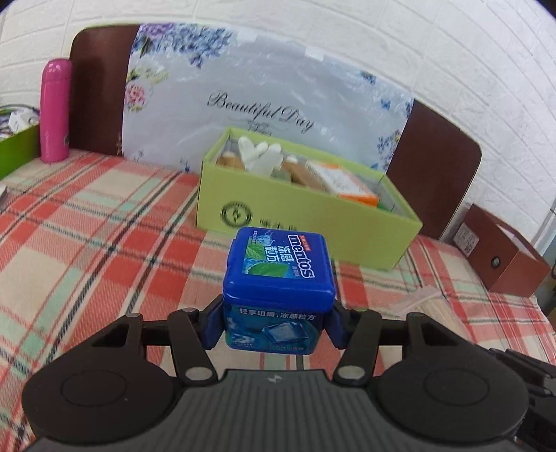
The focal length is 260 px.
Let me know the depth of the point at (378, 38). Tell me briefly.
The distance between the lens and the point at (378, 38) is 312 mm.
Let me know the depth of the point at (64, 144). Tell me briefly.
The distance between the lens and the point at (64, 144) is 343 mm.
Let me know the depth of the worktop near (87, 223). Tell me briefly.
The distance between the lens and the worktop near (87, 223) is 251 mm.
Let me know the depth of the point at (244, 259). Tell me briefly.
The distance between the lens and the point at (244, 259) is 121 mm.
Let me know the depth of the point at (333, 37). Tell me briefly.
The distance between the lens and the point at (333, 37) is 320 mm.
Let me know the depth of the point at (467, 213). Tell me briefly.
The distance between the lens and the point at (467, 213) is 476 mm.
